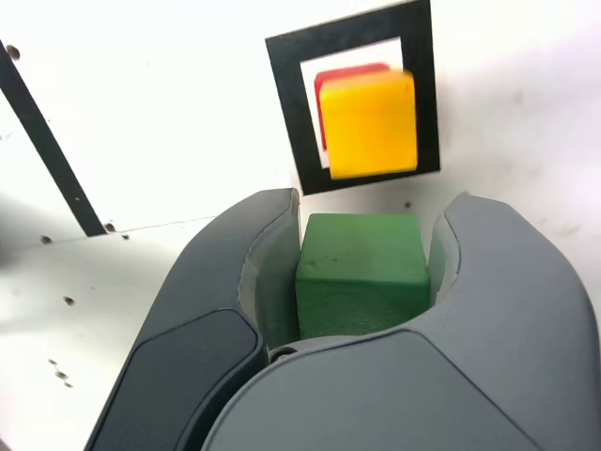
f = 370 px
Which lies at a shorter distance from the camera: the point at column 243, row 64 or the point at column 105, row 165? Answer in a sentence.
Looking at the point at column 243, row 64 and the point at column 105, row 165, the camera sits closer to the point at column 243, row 64.
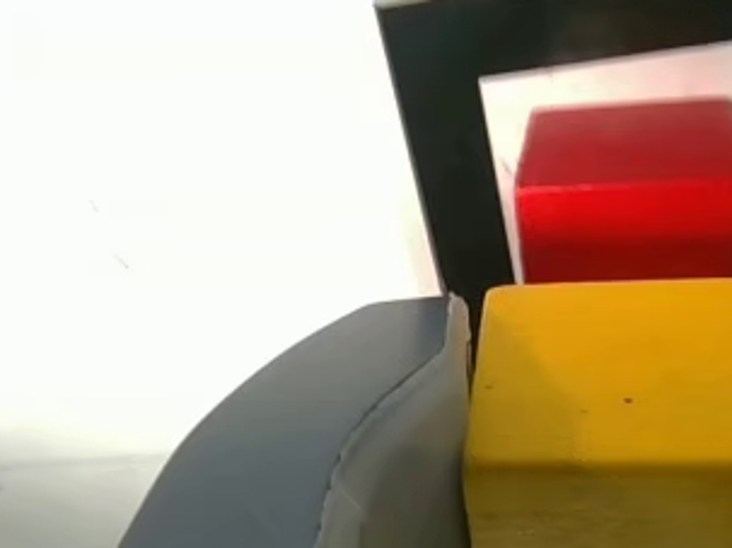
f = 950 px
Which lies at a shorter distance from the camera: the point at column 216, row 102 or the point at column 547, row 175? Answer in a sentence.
Looking at the point at column 216, row 102 and the point at column 547, row 175, the camera sits closer to the point at column 547, row 175.
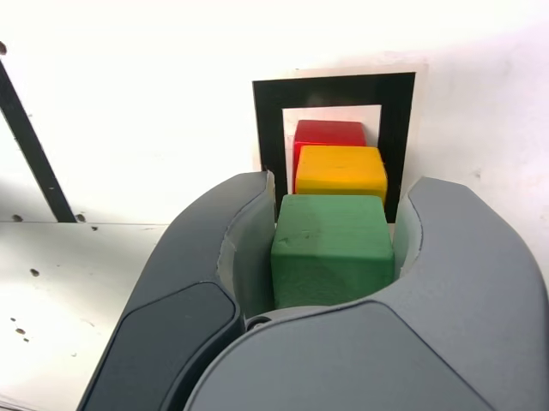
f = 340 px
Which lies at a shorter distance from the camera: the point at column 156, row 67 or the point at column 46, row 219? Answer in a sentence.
Looking at the point at column 156, row 67 and the point at column 46, row 219, the camera sits closer to the point at column 156, row 67.
